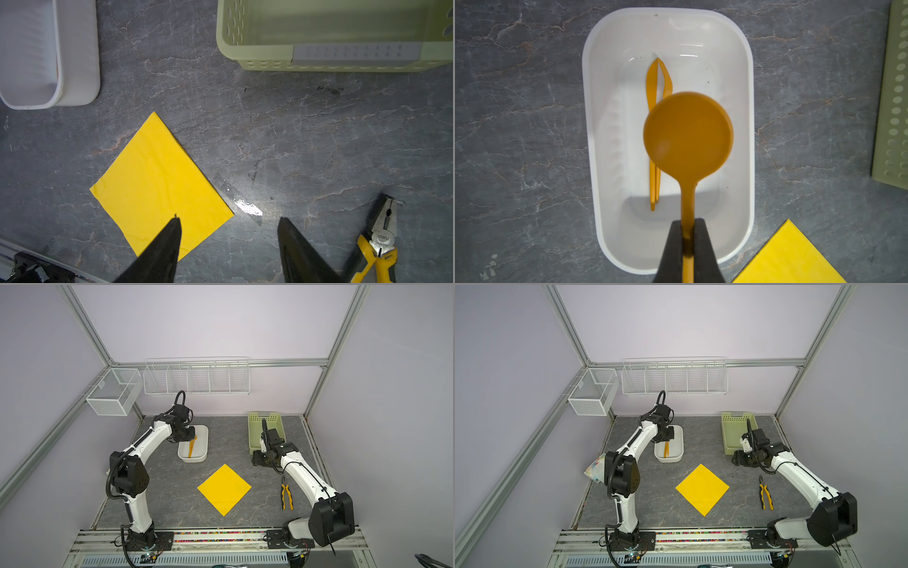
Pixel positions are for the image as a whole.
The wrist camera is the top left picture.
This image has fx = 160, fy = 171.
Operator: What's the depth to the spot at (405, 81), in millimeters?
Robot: Approximately 172 millimeters
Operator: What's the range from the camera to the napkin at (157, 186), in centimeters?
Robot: Approximately 26.8 centimeters
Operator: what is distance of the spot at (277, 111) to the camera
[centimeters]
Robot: Approximately 20.9 centimeters
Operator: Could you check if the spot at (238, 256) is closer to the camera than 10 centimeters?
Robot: No
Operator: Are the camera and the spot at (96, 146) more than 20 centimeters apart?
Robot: Yes
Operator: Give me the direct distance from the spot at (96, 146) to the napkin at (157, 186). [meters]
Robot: Approximately 0.149 meters
